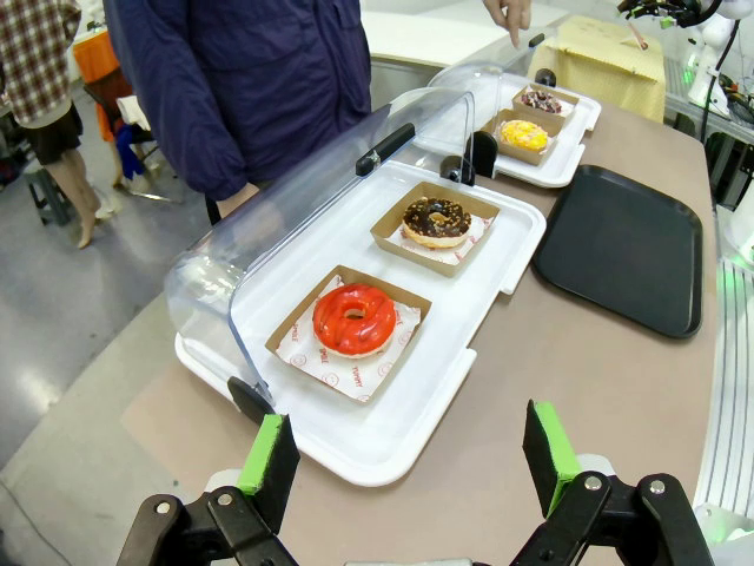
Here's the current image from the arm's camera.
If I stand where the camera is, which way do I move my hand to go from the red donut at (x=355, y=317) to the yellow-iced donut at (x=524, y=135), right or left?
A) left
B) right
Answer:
B
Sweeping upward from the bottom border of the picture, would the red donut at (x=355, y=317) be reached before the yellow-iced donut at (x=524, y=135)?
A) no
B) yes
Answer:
B
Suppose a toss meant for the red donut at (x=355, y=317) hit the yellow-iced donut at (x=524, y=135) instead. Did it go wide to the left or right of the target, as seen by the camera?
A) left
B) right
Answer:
B
